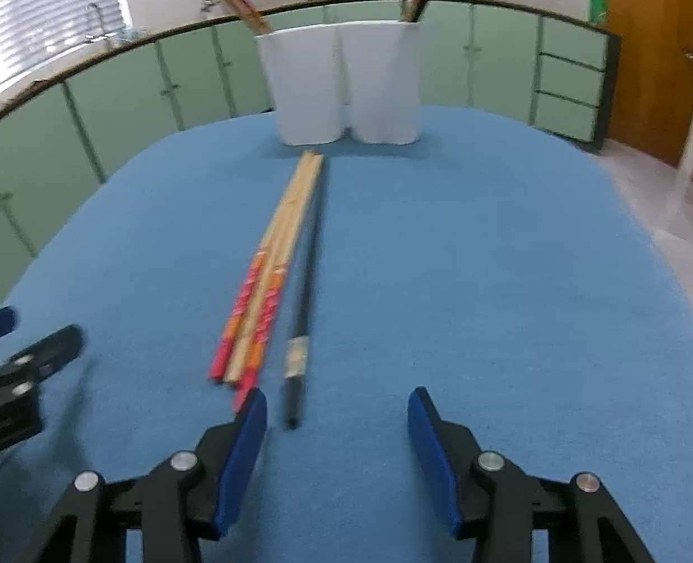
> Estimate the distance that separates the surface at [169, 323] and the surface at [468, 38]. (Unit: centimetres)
193.9 cm
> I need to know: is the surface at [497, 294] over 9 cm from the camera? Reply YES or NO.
YES
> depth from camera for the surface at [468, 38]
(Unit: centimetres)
138.9 cm
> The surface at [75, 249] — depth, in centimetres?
24.8 cm
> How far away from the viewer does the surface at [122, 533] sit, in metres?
0.052 m
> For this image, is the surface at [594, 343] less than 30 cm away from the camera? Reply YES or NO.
YES
